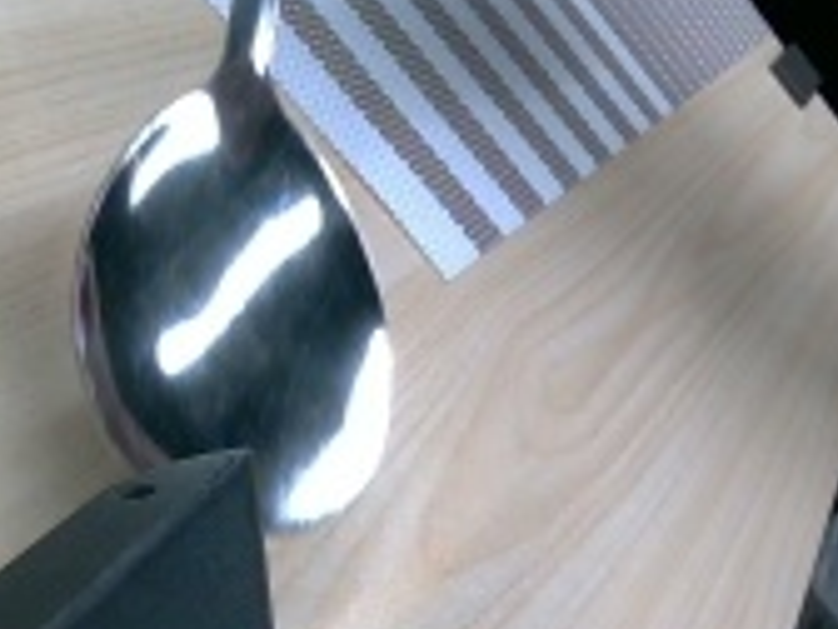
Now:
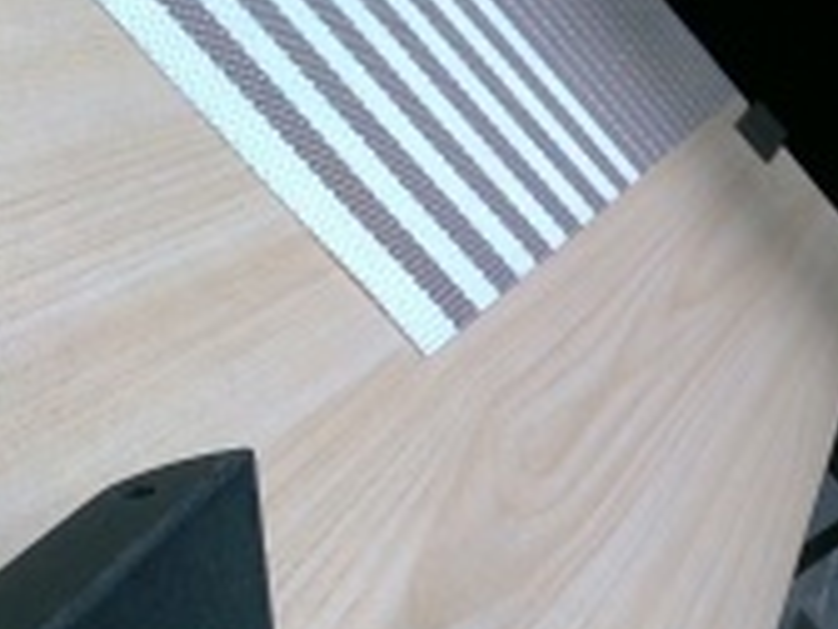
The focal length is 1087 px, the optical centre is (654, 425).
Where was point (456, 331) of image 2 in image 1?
[478, 255]
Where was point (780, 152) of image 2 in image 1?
[815, 98]
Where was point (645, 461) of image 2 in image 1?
[674, 406]
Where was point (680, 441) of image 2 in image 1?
[710, 388]
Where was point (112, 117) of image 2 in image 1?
out of view
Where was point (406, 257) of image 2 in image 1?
[427, 172]
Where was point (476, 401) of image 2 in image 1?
[498, 331]
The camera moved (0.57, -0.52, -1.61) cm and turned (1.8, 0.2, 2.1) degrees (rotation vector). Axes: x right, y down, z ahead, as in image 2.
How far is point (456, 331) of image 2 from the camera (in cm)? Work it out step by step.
Same point in image 1: (478, 255)
Lens distortion: small
Corrected for the turn = (478, 255) rotated by (-1.8, -0.2, -2.1) degrees = (469, 296)
Shift in y = 296 - 331 = -35 px
Pixels from centre = 296 - 425 = -129 px
Depth = (focal length · move down - pixels from centre · move ahead) / shift = (1087 · (-0.52) - (-129) · (-1.61)) / (-35) = (-565.24 - 207.69) / (-35) = -772.93 / (-35) = 22.1 cm
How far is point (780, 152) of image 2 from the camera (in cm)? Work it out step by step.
Same point in image 1: (815, 98)
Lens distortion: small
Corrected for the turn = (815, 98) rotated by (-1.8, -0.2, -2.1) degrees = (798, 130)
Shift in y = 130 - 152 = -22 px
Pixels from centre = 130 - 425 = -295 px
Depth = (focal length · move down - pixels from centre · move ahead) / shift = (1087 · (-0.52) - (-295) · (-1.61)) / (-22) = (-565.24 - 474.95) / (-22) = -1040.19 / (-22) = 47.3 cm
